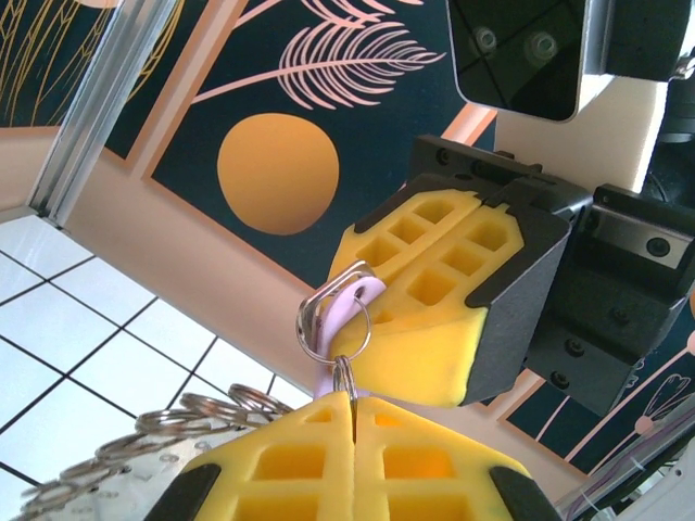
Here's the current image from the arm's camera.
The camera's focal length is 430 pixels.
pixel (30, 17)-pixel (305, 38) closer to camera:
pixel (30, 17)
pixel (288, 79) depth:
22.9 inches
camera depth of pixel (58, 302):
19.1 inches
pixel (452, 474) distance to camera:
2.6 inches
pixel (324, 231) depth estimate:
25.6 inches
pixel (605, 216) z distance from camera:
5.2 inches
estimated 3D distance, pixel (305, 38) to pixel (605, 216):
20.9 inches
